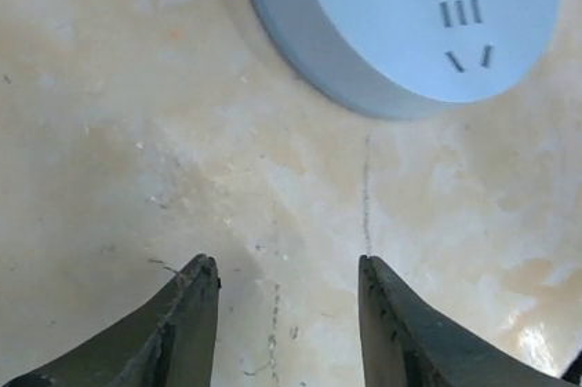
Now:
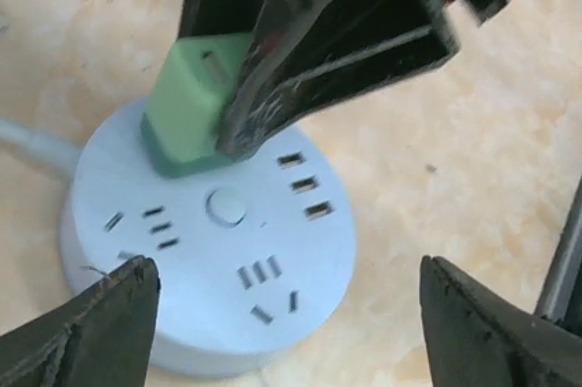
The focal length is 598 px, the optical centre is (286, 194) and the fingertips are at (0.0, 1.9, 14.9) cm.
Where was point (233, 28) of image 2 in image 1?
out of view
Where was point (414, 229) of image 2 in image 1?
[570, 126]
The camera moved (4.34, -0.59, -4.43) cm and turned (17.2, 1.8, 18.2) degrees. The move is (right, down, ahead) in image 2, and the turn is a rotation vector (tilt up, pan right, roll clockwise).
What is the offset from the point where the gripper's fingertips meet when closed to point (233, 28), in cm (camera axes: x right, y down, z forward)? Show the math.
Same point in image 1: out of view, so can't triangulate
Depth ~ 18.9 cm
Right of the camera = (x - centre x) * depth / focal length = (233 - 286) * 18.9 / 598 = -1.7 cm
Down from the camera = (y - centre y) * depth / focal length = (28 - 194) * 18.9 / 598 = -5.2 cm
Offset = (right, down, depth) - fingertips = (-1.7, -5.2, 18.9) - (0.0, 1.9, 14.9) = (-1.7, -7.1, 4.0) cm
Between the fingers? no
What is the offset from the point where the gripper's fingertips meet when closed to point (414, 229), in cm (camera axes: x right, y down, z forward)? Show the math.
Same point in image 1: (570, 126)
Lens distortion: small
Without the rotation = (570, 126) rotated by (-17.2, -1.8, -18.2) degrees = (538, 222)
Parallax in x = 538 - 414 = 124 px
Pixels from centre = 538 - 286 = 252 px
Depth = (focal length * move right - pixels from centre * move ahead) / parallax = (598 * 4.34 - 252 * (-4.43)) / 124 = (2595.32 - (-1116.36)) / 124 = 3711.68 / 124 = 29.9 cm
Right of the camera = (x - centre x) * depth / focal length = (414 - 286) * 29.9 / 598 = 6.4 cm
Down from the camera = (y - centre y) * depth / focal length = (229 - 194) * 29.9 / 598 = 1.8 cm
Offset = (right, down, depth) - fingertips = (6.4, 1.8, 29.9) - (0.0, 1.9, 14.9) = (6.4, -0.1, 15.0) cm
Between the fingers? no
